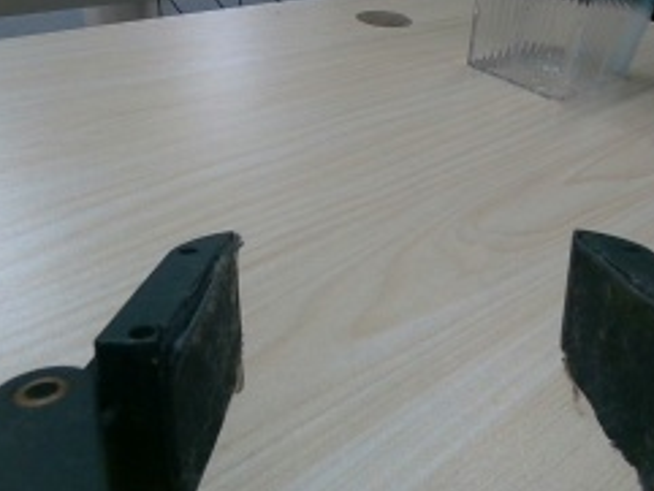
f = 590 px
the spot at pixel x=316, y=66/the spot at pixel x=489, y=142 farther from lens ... the spot at pixel x=316, y=66
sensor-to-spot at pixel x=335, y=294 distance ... 0.216 meters
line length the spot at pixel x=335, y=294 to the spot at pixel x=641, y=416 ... 0.145 meters
